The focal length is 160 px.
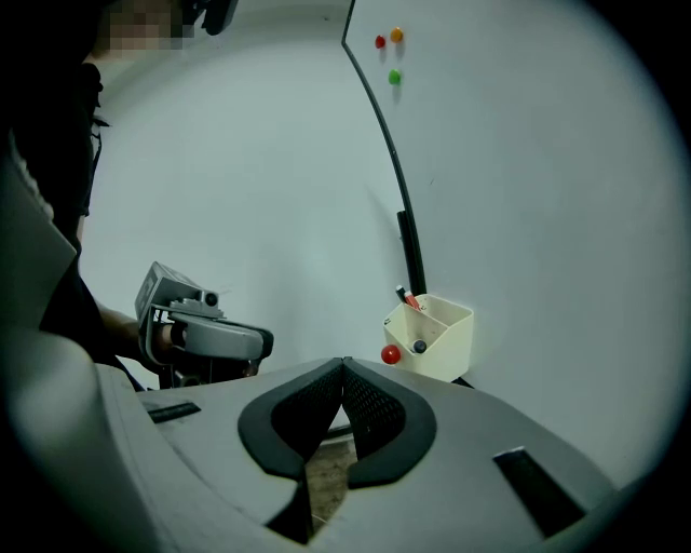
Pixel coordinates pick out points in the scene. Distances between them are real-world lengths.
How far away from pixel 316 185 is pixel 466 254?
661 mm

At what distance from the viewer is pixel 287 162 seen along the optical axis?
0.621 meters

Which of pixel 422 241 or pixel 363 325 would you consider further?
pixel 363 325

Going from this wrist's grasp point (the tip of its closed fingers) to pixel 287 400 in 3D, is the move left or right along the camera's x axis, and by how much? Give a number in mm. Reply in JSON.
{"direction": "left", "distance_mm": 17}

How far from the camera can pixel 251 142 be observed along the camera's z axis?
1.890ft

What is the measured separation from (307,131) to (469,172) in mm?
816

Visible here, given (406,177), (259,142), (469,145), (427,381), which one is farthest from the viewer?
(259,142)

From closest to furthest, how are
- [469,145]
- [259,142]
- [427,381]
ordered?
[427,381], [469,145], [259,142]

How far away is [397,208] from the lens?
2.383 ft

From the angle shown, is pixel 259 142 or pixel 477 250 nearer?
pixel 477 250

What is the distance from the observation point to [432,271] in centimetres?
26.0

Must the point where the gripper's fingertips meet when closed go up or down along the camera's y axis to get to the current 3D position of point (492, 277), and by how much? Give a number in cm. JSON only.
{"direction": "up", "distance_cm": 5.0}

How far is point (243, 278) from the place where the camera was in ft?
2.047

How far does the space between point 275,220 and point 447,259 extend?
642 mm

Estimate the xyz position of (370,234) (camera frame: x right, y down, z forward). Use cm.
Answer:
(11.1, -17.8, 71.2)

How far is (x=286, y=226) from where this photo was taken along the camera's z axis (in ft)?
2.115

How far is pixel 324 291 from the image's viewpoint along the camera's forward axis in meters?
0.693

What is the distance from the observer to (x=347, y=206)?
2.244 ft

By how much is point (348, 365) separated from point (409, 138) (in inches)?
12.43

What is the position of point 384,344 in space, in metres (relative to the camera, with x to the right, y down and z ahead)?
(0.195, 0.347, 0.766)

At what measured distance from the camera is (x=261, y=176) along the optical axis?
605mm

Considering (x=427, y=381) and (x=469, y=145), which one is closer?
(x=427, y=381)

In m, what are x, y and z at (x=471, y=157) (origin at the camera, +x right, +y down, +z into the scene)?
(0.137, -0.129, 0.129)

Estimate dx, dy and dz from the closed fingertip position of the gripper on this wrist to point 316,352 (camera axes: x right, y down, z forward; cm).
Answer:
(-12.8, 30.8, 59.8)

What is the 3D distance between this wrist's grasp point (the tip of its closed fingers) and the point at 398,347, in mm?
148

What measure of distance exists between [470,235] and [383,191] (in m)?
0.641

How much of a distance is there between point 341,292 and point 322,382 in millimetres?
628
